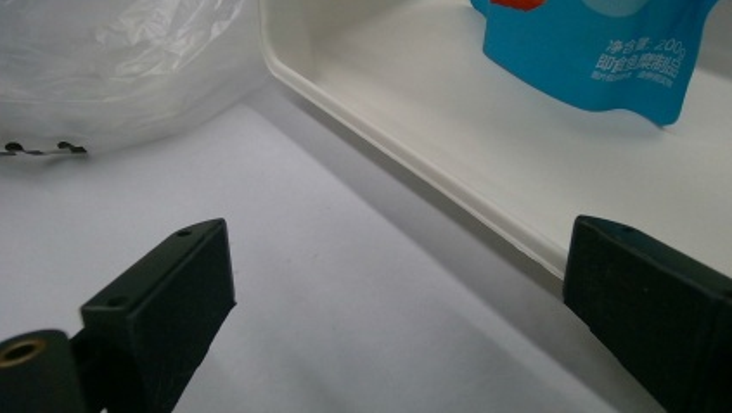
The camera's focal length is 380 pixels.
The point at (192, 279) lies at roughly 7 cm from the camera.
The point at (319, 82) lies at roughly 21 cm from the camera.
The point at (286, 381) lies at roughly 11 cm from the camera.
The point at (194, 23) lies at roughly 17 cm from the camera.
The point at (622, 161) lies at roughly 17 cm from the camera.
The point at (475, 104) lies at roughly 19 cm from the camera.
